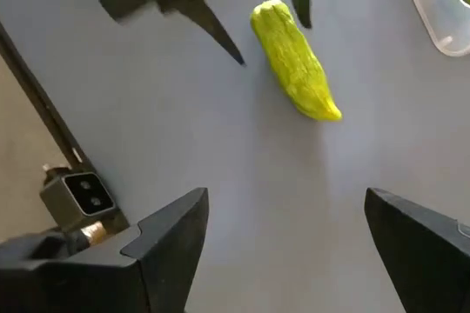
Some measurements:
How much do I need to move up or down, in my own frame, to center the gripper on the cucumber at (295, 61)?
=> Shift 4.6 cm up to line up.
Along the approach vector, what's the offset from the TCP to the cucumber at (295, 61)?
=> 16.7 cm ahead.
